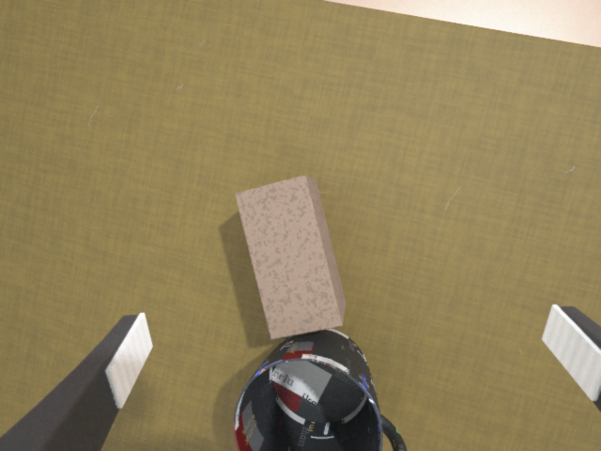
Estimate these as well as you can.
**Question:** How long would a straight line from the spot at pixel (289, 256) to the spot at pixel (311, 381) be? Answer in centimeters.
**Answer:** 13.3

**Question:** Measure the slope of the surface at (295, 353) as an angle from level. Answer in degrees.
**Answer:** 89

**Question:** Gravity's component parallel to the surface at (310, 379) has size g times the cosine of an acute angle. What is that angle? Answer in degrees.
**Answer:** 90

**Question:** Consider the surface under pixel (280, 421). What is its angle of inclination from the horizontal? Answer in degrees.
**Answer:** 84

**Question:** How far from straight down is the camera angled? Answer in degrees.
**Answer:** 10

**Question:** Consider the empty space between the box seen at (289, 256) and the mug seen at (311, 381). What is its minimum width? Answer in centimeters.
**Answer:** 0.9

